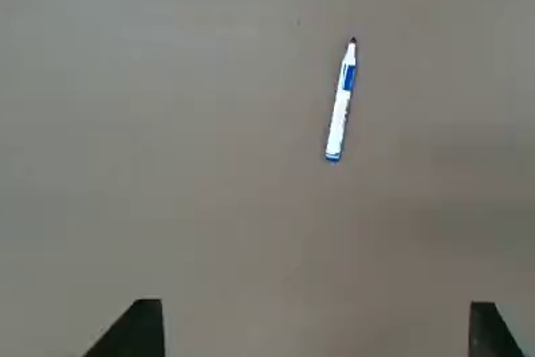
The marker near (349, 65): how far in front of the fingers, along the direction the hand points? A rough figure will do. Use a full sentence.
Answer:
The approach depth from the fingertips to the marker near (349, 65) is about 42 cm.
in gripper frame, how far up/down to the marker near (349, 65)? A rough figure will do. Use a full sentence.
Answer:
The up/down move of the end effector in its own frame that lines it up with the marker near (349, 65) is 8 cm up.
